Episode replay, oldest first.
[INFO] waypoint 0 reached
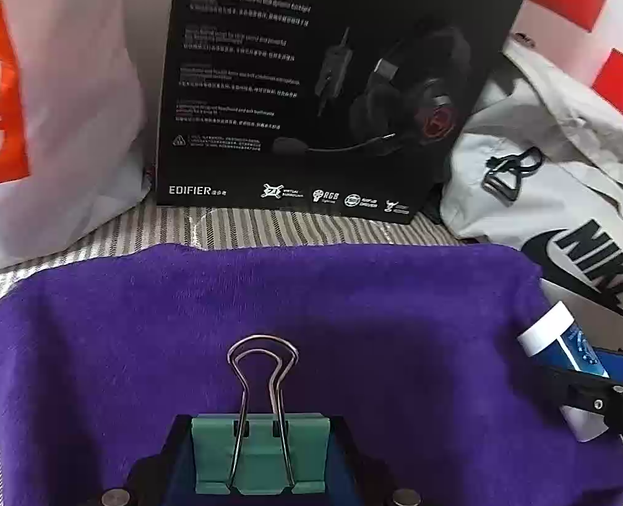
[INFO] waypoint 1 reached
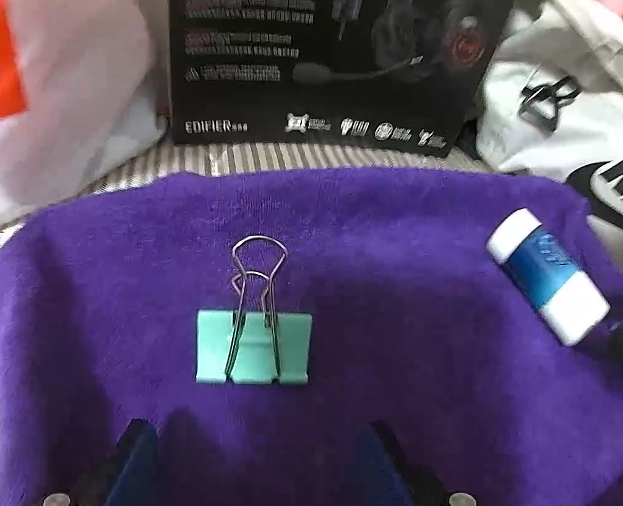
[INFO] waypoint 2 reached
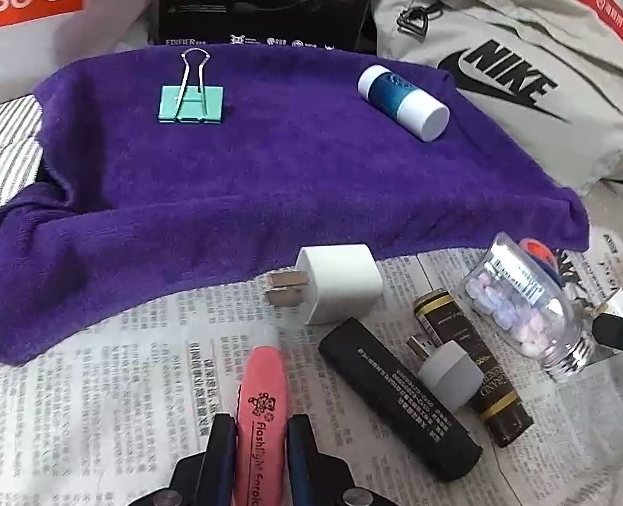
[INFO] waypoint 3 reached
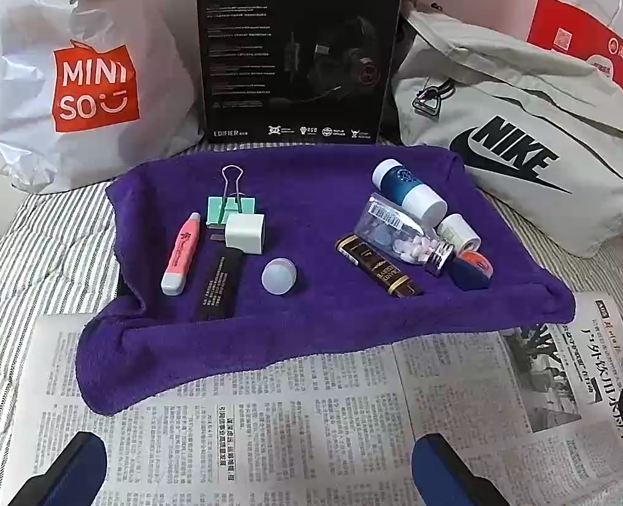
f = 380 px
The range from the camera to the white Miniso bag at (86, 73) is 27.7 centimetres.
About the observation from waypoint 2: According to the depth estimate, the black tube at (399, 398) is 13.3 centimetres from the camera.
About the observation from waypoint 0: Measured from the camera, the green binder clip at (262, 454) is 10.0 centimetres away.
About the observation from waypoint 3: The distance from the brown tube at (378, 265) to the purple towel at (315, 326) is 9.1 centimetres.
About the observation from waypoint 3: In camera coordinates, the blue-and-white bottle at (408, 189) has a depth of 34.7 centimetres.
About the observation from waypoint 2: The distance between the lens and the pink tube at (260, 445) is 10.1 centimetres.
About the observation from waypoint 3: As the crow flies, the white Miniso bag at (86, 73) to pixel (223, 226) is 19.8 centimetres.
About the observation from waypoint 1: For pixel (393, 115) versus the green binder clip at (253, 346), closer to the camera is the green binder clip at (253, 346).
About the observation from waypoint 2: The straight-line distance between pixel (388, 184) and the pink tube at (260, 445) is 18.2 centimetres.
